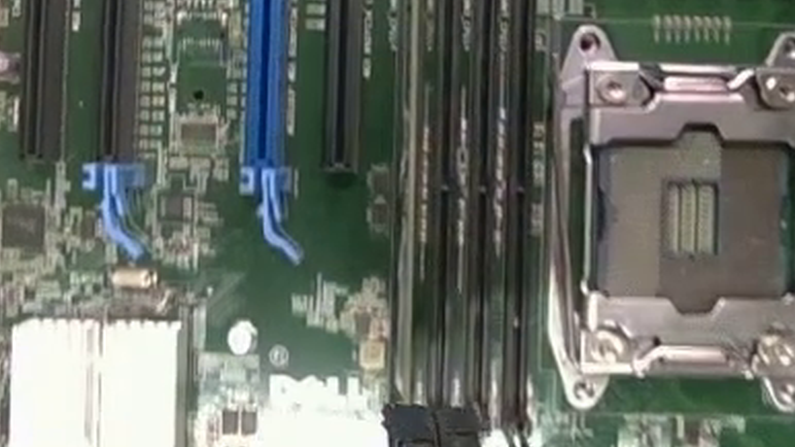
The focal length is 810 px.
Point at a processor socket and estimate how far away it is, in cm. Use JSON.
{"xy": [690, 221], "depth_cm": 21.9}
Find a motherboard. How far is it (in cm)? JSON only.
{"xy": [515, 52], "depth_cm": 22.1}
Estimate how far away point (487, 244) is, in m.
0.22
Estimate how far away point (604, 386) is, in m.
0.22
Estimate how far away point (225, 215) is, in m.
0.22
